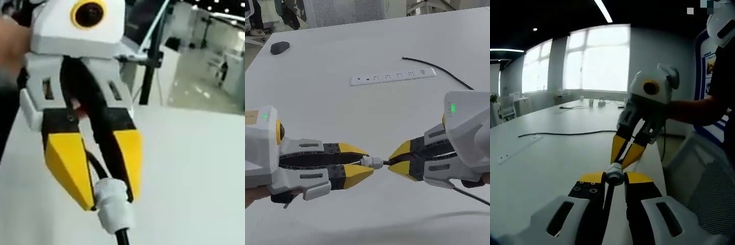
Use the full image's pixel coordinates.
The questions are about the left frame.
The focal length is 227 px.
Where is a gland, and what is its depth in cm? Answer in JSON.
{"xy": [113, 201], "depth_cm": 12.4}
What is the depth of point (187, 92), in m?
3.688
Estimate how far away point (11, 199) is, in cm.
30.2
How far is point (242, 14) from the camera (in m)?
4.571
